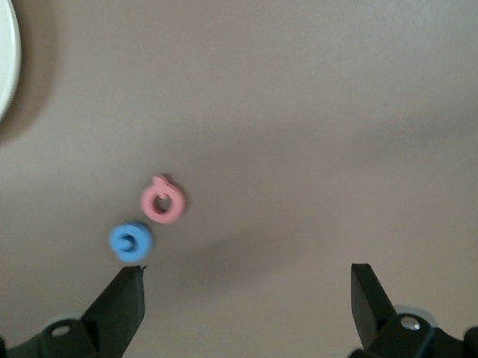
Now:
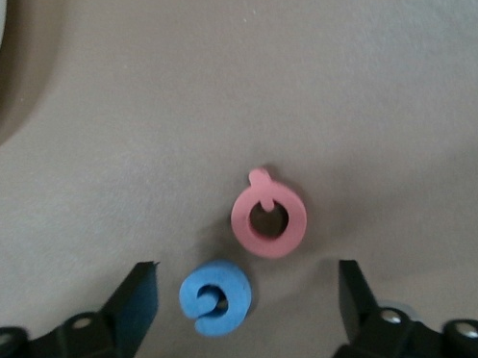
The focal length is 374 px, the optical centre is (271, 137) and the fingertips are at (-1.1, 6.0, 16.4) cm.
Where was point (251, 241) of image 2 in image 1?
[151, 213]
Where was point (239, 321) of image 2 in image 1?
[145, 255]
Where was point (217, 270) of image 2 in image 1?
[132, 228]
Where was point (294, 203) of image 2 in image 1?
[178, 196]
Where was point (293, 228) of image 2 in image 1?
[175, 209]
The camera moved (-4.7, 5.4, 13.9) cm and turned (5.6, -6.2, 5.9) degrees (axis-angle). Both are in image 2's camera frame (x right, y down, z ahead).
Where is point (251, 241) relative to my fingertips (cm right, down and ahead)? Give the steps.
Match in image 1: (151, 213)
Lens distortion: small
With the camera's turn undone = (151, 213) rotated by (-5.6, 6.2, -5.9) degrees = (202, 259)
Shift in x = 202 - 251 = -49 px
Pixels from centre = 202 - 271 = -69 px
Depth = (focal length · move right - pixels from centre · move ahead) / shift = (374 · (-4.7) - (-69) · 13.9) / (-49) = (-1757.8 - (-959.1)) / (-49) = -798.7 / (-49) = 16.3 cm
Right of the camera = (x - centre x) · depth / focal length = (251 - 271) · 16.3 / 374 = -0.9 cm
Down from the camera = (y - centre y) · depth / focal length = (241 - 137) · 16.3 / 374 = 4.5 cm
From the fingertips = (right, down, depth) - fingertips = (-0.9, 4.5, 16.3) - (-1.1, 6.0, 16.4) = (0.2, -1.5, -0.1) cm
Between the fingers? maybe
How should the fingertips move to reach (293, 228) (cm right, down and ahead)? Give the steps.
Match in image 1: (175, 209)
Lens distortion: small
With the camera's turn undone = (175, 209) rotated by (-5.6, 6.2, -5.9) degrees = (225, 253)
Shift in x = 225 - 293 = -68 px
Pixels from centre = 225 - 271 = -46 px
Depth = (focal length · move right - pixels from centre · move ahead) / shift = (374 · (-4.7) - (-46) · 13.9) / (-68) = (-1757.8 - (-639.4)) / (-68) = -1118.4 / (-68) = 16.4 cm
Right of the camera = (x - centre x) · depth / focal length = (293 - 271) · 16.4 / 374 = 1.0 cm
Down from the camera = (y - centre y) · depth / focal length = (228 - 137) · 16.4 / 374 = 4.0 cm
From the fingertips = (right, down, depth) - fingertips = (1.0, 4.0, 16.4) - (-1.1, 6.0, 16.4) = (2.1, -2.0, 0.0) cm
Between the fingers? no
